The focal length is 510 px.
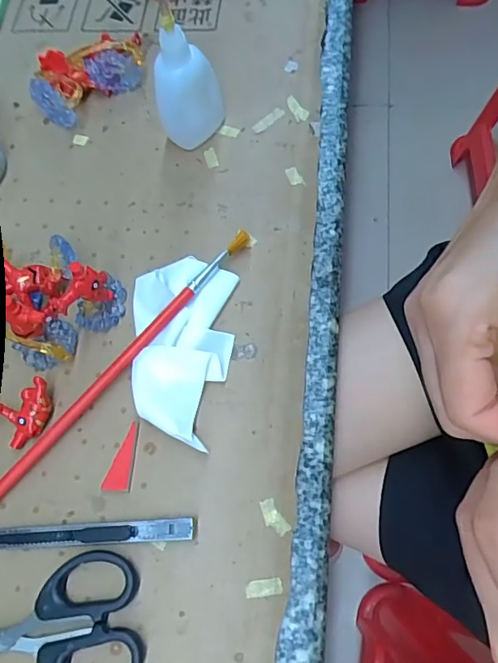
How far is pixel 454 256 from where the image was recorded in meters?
0.19

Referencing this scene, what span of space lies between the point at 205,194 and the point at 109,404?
15.2 cm

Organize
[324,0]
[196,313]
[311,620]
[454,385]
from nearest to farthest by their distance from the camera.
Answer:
[454,385], [311,620], [196,313], [324,0]

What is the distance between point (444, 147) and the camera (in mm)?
1661

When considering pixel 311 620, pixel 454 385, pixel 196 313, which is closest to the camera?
pixel 454 385

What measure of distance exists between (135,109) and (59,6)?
14.3 centimetres

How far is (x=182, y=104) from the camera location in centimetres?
33.0

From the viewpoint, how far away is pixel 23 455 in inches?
11.63

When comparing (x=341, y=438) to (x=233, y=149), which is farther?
(x=341, y=438)

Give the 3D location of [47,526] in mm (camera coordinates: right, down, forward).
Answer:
(-111, 108, 282)

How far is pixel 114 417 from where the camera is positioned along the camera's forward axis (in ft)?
0.99

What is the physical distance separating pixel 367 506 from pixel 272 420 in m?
0.19

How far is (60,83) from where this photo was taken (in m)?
0.37

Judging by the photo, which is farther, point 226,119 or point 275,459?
point 226,119

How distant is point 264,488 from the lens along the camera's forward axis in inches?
11.01

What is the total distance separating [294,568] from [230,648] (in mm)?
50

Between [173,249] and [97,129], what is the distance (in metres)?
0.13

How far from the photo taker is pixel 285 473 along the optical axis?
282 mm

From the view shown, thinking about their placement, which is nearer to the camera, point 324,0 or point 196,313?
point 196,313

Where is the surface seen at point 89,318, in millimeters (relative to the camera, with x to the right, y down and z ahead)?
(-99, -8, 317)

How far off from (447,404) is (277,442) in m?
0.12

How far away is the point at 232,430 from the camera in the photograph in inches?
11.44

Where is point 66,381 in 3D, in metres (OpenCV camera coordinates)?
(-0.112, 0.031, 0.313)
